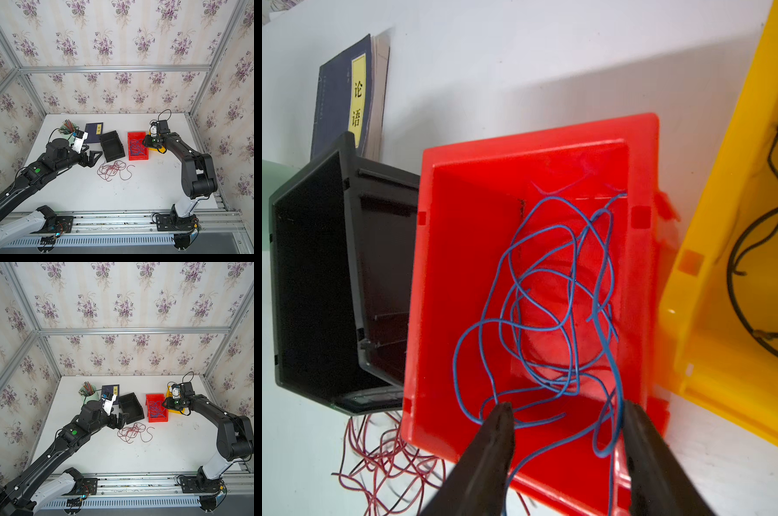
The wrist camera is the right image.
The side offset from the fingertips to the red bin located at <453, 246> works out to 6.3 cm to the left.
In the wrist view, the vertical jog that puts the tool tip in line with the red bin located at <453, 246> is 1.6 cm up.
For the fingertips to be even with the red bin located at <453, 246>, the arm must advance 8.8 cm.
